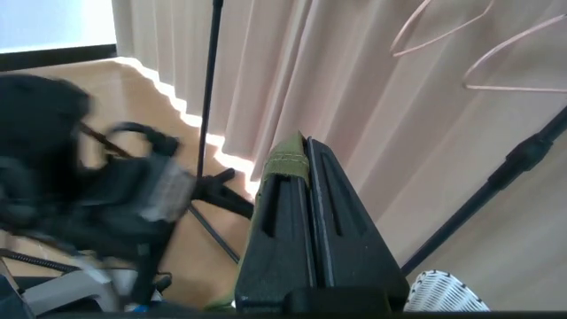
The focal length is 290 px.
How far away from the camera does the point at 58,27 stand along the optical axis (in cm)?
158.0

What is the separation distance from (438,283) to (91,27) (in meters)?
2.061

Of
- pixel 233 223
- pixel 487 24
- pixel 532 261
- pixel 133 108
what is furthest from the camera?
pixel 133 108

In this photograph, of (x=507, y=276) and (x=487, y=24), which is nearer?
(x=487, y=24)

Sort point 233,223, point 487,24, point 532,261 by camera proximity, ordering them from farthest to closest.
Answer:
point 233,223 → point 532,261 → point 487,24

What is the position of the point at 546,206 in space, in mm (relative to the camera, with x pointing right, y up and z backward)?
(598, -101, -646)

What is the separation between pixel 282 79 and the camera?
3.056ft

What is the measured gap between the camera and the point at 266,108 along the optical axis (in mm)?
1058

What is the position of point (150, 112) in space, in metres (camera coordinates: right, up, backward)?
(-0.654, 0.244, -1.421)

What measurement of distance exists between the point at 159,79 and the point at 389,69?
117.9 centimetres

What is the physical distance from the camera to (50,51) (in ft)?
5.154

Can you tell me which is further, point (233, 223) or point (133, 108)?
point (133, 108)

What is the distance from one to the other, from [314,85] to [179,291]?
74.6 cm

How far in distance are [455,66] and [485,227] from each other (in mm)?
434

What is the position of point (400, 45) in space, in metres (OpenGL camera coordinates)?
(0.272, 0.266, -0.658)

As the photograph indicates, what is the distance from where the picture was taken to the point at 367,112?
0.792m

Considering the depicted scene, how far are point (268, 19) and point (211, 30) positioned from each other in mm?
241

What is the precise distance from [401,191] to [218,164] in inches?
30.09

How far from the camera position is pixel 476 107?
2.066 ft

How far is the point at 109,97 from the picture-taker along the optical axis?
56.48 inches

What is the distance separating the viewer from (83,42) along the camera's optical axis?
1.670m

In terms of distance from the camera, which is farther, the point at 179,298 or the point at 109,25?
the point at 109,25

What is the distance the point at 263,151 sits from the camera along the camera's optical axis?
1.169 m
